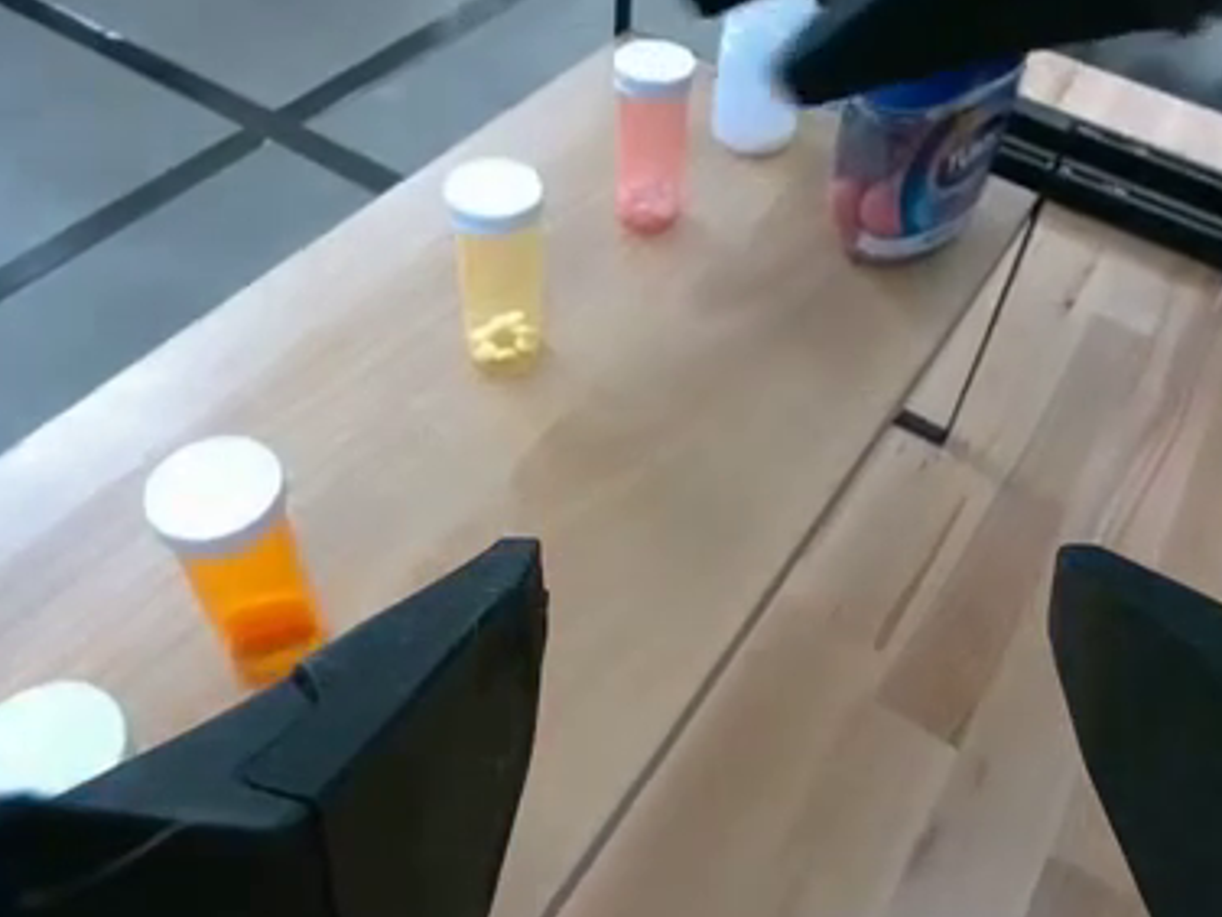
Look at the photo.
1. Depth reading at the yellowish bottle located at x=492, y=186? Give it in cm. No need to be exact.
29 cm
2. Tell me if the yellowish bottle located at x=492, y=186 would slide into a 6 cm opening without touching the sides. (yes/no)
Yes
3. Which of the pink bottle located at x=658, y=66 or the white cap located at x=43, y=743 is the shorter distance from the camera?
The white cap
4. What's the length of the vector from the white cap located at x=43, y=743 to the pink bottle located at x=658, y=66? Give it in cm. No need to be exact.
25 cm
